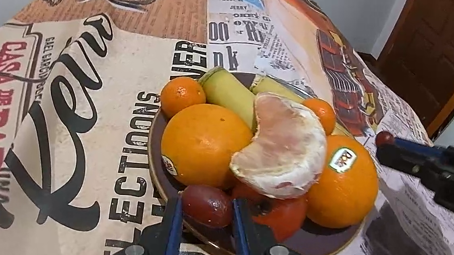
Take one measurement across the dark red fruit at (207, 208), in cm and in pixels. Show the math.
True span ≈ 2.0 cm
Endpoints: (207, 186), (207, 227)
Apparent span = 227 - 186 = 41 px
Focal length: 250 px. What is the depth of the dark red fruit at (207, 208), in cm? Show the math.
Depth = focal length · true span / apparent span = 250 · 2.0 / 41 = 12.2 cm
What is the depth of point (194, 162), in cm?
14.4
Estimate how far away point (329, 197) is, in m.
0.137
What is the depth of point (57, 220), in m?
0.138
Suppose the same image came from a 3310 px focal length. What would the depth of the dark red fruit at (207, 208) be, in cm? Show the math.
Depth = focal length · true span / apparent span = 3310 · 2.0 / 41 = 161.5 cm
